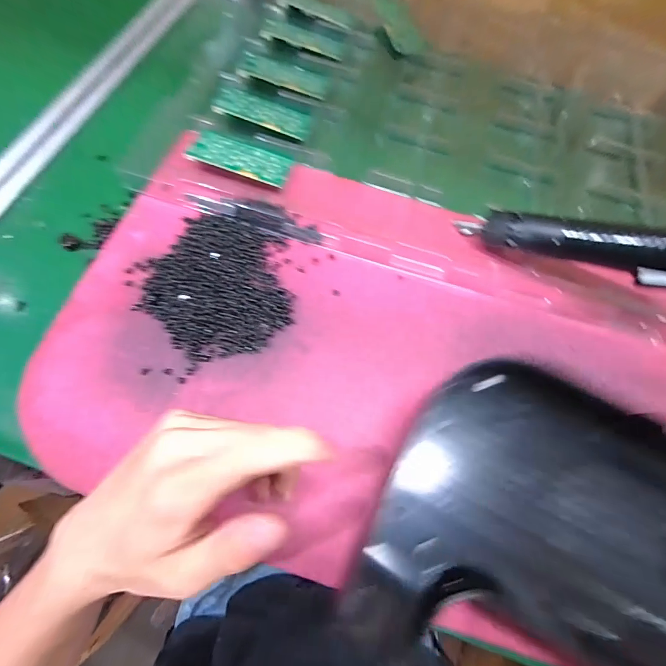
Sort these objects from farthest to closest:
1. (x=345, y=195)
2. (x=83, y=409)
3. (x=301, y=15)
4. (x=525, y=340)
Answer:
(x=301, y=15)
(x=345, y=195)
(x=525, y=340)
(x=83, y=409)

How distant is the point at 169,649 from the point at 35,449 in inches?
11.11

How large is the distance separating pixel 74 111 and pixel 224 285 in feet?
0.871

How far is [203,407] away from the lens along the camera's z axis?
26.8cm

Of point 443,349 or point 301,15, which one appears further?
point 301,15

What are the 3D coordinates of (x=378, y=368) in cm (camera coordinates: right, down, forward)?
(3.7, 2.9, 29.4)

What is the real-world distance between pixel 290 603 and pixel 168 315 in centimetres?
30.1

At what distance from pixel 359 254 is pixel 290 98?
0.203m

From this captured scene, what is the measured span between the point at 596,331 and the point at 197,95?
0.444 m

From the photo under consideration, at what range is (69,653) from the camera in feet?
0.768

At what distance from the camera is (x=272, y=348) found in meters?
0.290

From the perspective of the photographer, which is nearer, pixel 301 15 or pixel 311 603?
pixel 311 603

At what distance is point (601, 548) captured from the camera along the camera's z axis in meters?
0.232

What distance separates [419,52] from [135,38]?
0.343m

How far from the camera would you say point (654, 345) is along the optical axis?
32.2cm

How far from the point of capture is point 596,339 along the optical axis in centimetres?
31.9

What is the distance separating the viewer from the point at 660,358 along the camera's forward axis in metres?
0.322

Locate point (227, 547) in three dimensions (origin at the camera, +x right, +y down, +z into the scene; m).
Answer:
(-0.046, 0.093, 0.156)

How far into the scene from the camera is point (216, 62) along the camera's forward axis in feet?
1.251

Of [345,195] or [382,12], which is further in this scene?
[382,12]

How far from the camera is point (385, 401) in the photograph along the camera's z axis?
282 mm

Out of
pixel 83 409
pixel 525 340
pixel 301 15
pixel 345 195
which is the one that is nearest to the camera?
pixel 83 409

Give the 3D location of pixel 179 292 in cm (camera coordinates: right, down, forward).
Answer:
(-12.5, -3.3, 29.0)
